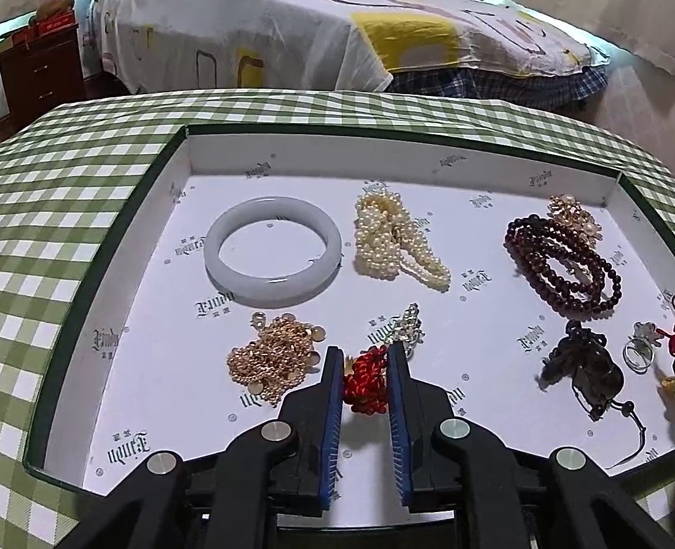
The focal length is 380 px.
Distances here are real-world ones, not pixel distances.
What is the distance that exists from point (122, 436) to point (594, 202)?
344 millimetres

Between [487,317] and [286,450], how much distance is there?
12.9cm

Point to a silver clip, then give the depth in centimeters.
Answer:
[406,324], 16.7 centimeters

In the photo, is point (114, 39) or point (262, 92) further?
point (114, 39)

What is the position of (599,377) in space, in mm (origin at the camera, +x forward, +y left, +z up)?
(137, -118, -48)

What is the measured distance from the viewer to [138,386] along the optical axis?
0.444 ft

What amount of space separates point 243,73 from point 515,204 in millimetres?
546

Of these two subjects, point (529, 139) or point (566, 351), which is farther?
point (529, 139)

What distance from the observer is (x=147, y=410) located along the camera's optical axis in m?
0.129

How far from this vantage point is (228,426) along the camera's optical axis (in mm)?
129

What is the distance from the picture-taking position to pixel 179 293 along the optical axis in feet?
0.556

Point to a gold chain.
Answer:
(272, 359)

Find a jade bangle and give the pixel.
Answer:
(274,252)

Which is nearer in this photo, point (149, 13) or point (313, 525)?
point (313, 525)

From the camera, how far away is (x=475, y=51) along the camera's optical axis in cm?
56.3

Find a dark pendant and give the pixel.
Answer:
(582, 368)

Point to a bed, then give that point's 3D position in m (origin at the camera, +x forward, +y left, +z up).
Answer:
[335, 30], at (0.413, 0.007, 0.312)

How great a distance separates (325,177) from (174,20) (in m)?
0.824

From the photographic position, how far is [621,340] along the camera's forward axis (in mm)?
165

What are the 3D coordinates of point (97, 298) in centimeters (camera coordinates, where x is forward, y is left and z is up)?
(13.4, 10.0, -1.1)

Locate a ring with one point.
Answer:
(640, 352)

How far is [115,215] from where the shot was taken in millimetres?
208

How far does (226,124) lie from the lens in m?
0.220
